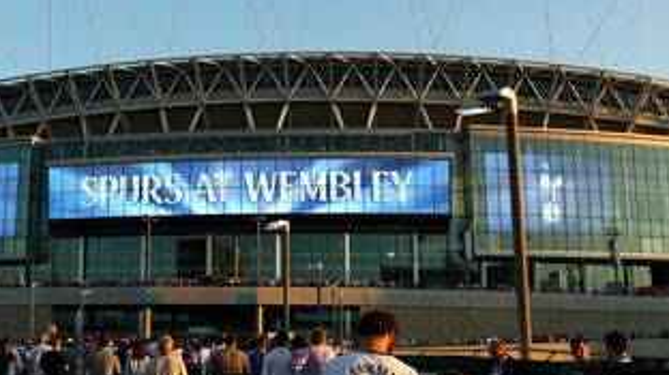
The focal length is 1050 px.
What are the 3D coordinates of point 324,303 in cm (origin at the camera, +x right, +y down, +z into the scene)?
(-78, 864, 7911)

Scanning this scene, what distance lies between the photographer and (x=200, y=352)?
23.7 m

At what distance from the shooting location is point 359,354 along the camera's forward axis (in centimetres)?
630

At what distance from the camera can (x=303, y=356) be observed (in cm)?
1729

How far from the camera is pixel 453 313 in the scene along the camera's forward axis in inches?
3165

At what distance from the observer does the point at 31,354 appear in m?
28.7

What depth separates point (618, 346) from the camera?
37.6 feet

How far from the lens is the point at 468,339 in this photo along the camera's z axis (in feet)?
261

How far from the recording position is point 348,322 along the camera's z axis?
255ft

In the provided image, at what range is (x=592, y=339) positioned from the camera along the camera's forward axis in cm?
7496

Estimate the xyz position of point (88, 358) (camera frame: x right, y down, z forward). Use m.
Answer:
(-3.84, 2.68, 16.47)

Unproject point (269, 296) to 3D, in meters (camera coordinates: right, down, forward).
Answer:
(-5.03, 8.33, 80.41)
